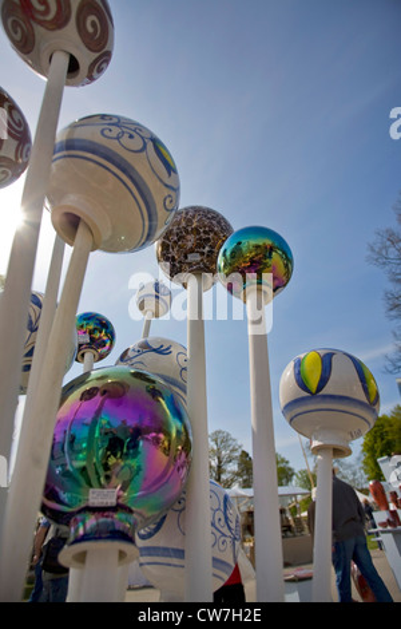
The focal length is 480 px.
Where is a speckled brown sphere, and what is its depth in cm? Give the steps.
Location: (193, 242)
Endpoints: (166, 275), (217, 212)
Span in pixels = √((217 − 166)² + (275 − 212)²) = 81 px
Physical span ≈ 16.8 cm
Distance from the camera = focal length × physical span ÷ span in pixels = 480 × 16.8 ÷ 81 = 99.6 cm
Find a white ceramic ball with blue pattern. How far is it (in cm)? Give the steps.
Location: (112, 184)
Endpoints: (74, 122), (150, 244)
Span in pixels = √((150 − 74)² + (244 − 122)²) = 144 px
Physical span ≈ 22.0 cm
Distance from the camera = focal length × physical span ÷ span in pixels = 480 × 22.0 ÷ 144 = 73.3 cm
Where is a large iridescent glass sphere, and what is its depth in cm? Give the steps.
Location: (115, 454)
Endpoints: (88, 541), (142, 371)
Span in pixels = √((142 − 88)² + (541 − 371)²) = 178 px
Physical span ≈ 22.8 cm
Distance from the camera = focal length × physical span ÷ span in pixels = 480 × 22.8 ÷ 178 = 61.5 cm
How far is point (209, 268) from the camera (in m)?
0.99
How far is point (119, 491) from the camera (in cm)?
59.2
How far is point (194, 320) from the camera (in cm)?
91.4
